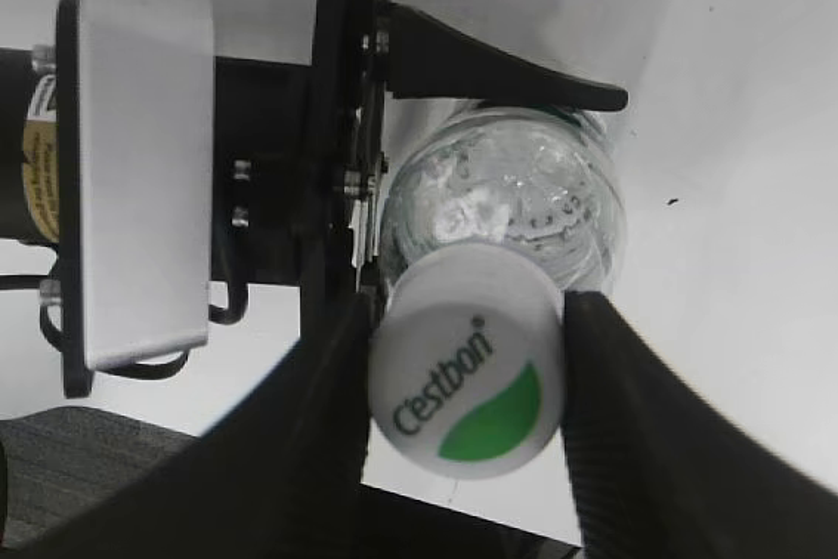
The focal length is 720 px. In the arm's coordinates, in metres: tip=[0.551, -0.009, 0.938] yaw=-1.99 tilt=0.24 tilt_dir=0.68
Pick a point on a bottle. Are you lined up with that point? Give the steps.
Bottle: at (504, 218)
Spot straight below the gripper: (469, 346)
Error right in the picture ≈ -0.001 m
Error up in the picture ≈ 0.006 m
Picture right, in the arm's axes = (cos(yaw), sin(yaw)) = (cos(-1.99), sin(-1.99)) = (-0.407, -0.913)
Picture up, in the arm's axes = (-sin(yaw), cos(yaw)) = (0.913, -0.407)
Move = error right × picture right + error up × picture up = -0.001 × (-0.407, -0.913) + 0.006 × (0.913, -0.407) = (0.006, -0.002) m
New position = tip + move = (0.551, -0.009) + (0.006, -0.002) = (0.557, -0.011) m
Length of the move = √(0.006² + (-0.002)²) = 0.006 m
Lined up (within 0.02 m)? 0.006 < 0.02, so yes
